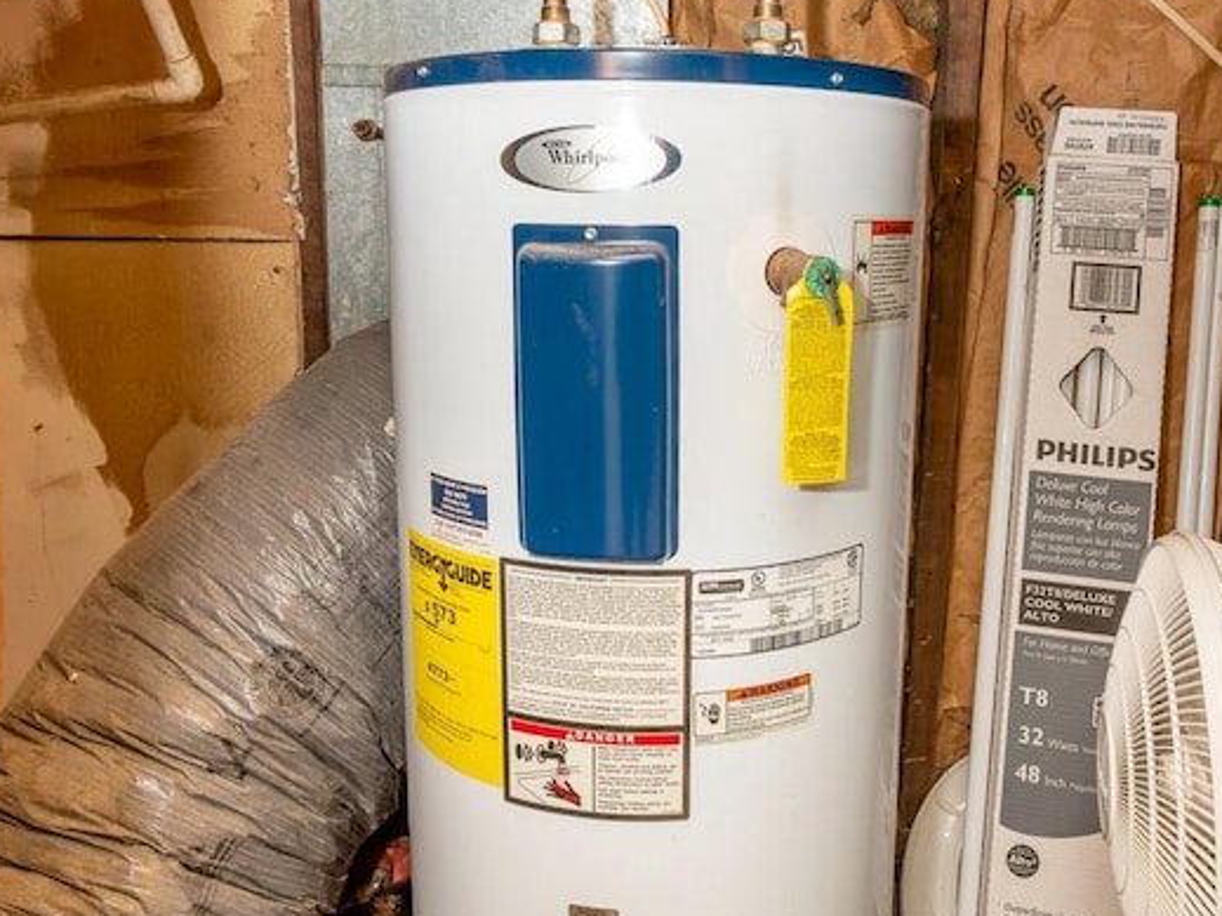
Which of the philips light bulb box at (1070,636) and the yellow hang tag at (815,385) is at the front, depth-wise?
The yellow hang tag.

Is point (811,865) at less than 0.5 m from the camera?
No.

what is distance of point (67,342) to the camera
156.7 cm.

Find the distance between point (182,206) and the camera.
154.5 cm.

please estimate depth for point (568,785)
101.8 cm.

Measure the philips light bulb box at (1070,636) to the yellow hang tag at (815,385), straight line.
72.8 cm.

